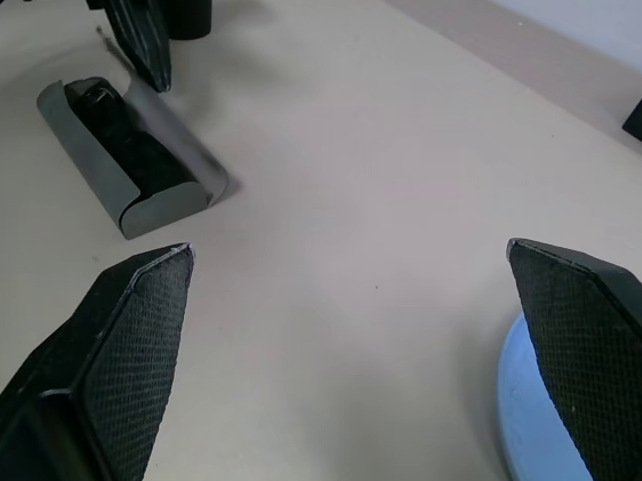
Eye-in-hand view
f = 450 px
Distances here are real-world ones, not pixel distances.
The distance separating the spot at 240,166 and the spot at 488,442 is roughly 24.5 centimeters.
For the spot at 302,419 versus the spot at 569,287, the deeper object is the spot at 302,419.
Along the optical axis, the spot at 240,166 lies beyond the spot at 448,354 by 9.6 centimeters.
Measured in 3D, the distance from the spot at 112,219 to the spot at 302,419 is 18.1 centimeters.
The distance between the camera and the spot at 267,424 comes out to 21.4 centimeters.
Seen from the camera, the spot at 488,442 lies at a depth of 21.9 centimeters.
